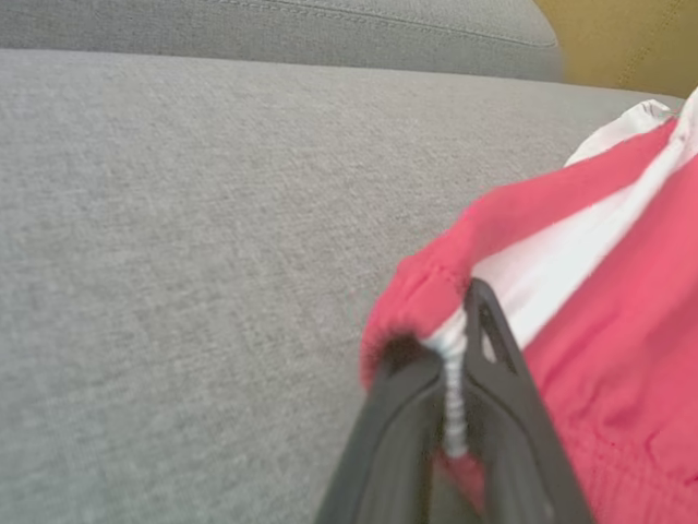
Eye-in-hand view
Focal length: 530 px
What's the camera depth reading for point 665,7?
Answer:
0.505 m.
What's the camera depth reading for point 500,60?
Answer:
0.483 m.
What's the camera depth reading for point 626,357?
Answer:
0.143 m.
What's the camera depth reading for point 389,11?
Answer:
0.406 m.
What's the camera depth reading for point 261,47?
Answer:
0.369 m.
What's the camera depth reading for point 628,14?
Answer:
0.522 m.
